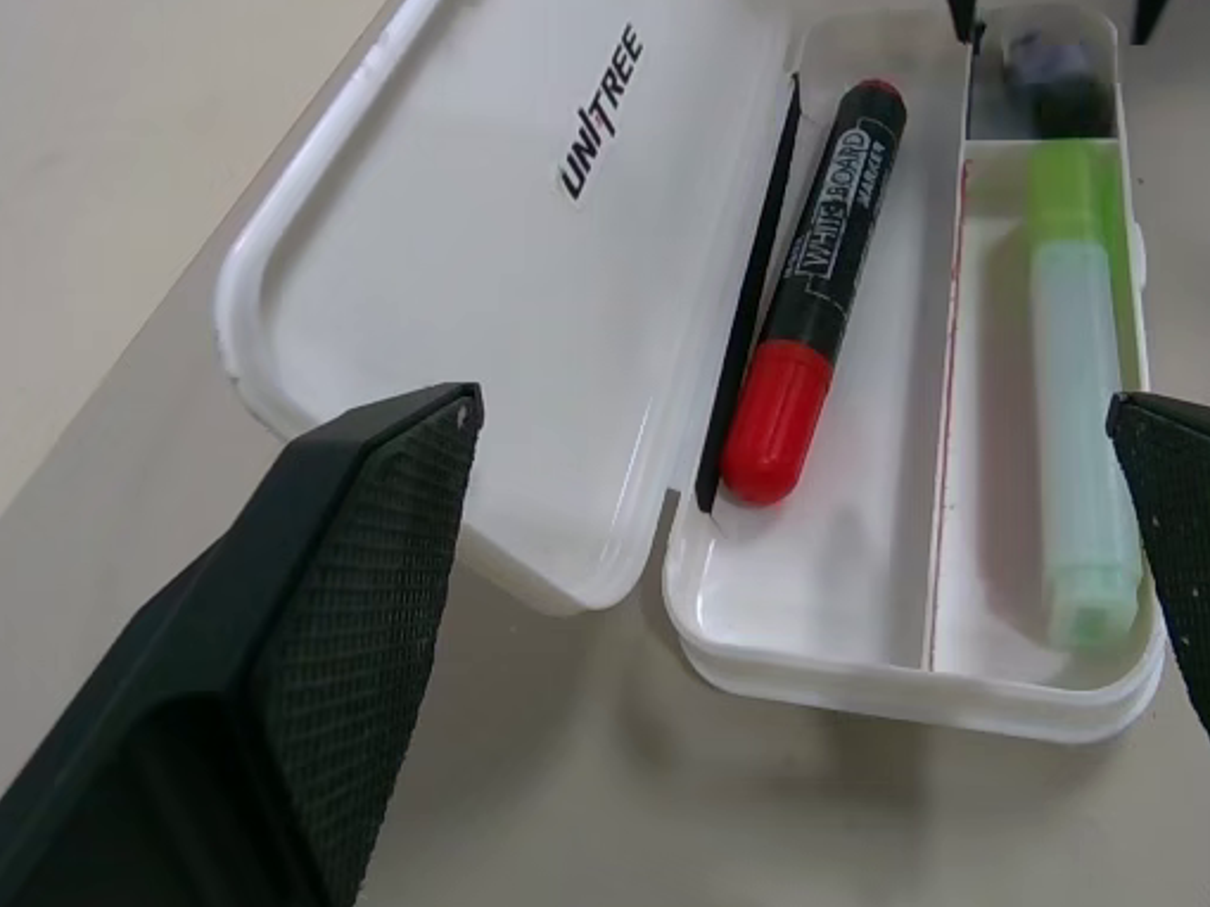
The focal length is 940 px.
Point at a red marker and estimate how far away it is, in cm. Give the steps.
Location: (788, 383)
Opposite edges: (780, 280), (850, 303)
Apparent size = √((850 − 780)² + (303 − 280)²) = 74 px
Real size ≈ 1.6 cm
Depth = focal length × real size / apparent size = 940 × 1.6 / 74 = 20.3 cm
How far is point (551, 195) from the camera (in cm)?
18.2
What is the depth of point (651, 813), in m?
0.161
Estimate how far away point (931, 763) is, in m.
0.157
